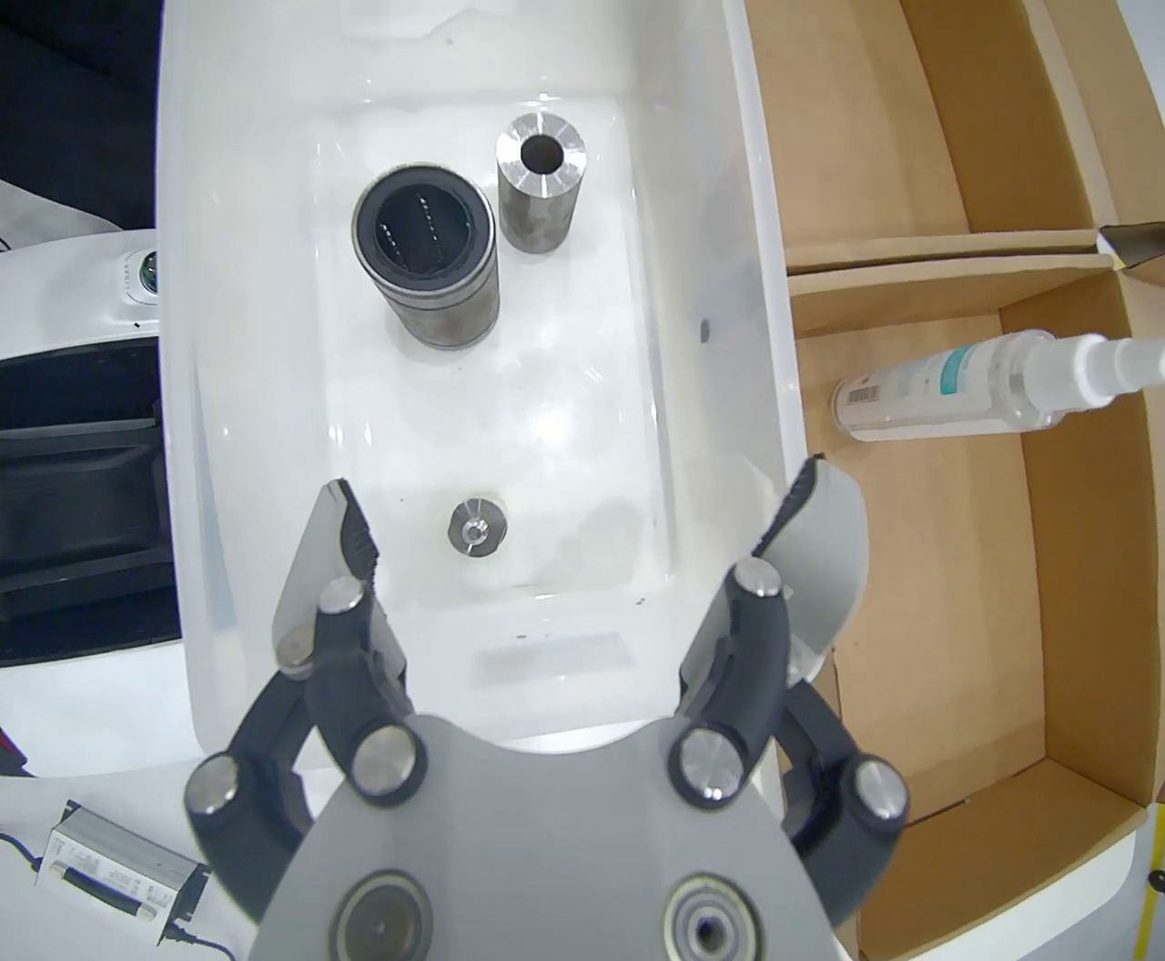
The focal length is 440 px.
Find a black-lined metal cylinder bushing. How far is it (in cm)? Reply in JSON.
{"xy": [422, 225], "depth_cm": 18.0}
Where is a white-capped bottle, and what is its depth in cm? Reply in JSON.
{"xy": [1013, 381], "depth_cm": 15.2}
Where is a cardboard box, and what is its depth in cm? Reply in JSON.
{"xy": [944, 158], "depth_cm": 25.8}
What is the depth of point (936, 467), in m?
0.25
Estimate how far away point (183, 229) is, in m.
0.12
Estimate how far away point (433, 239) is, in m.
0.19
